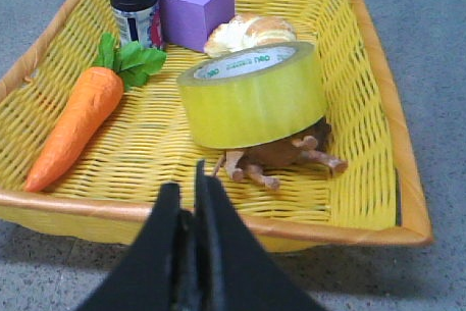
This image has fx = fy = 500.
> Select false or true: the croissant is to the left of the toy carrot.
(A) true
(B) false
B
> To tow the toy carrot farther from the purple block near x=198, y=1, which way should the robot drag it, right or left?
(A) right
(B) left
B
> First claim: the tape is not nearer the camera than the purple block near x=198, y=1. Second claim: the purple block near x=198, y=1 is not nearer the camera than the tape. Which is accurate, the first claim or the second claim?
(A) the second claim
(B) the first claim
A
> Would `dist(the tape) > dist(the purple block near x=198, y=1)` evaluate to true, with dist measured from the camera?
(A) yes
(B) no
B
> Were the photo printed and hung upside down on a wall, which of the toy carrot or the purple block near x=198, y=1 would be seen nearer the ceiling?
(A) the purple block
(B) the toy carrot
B
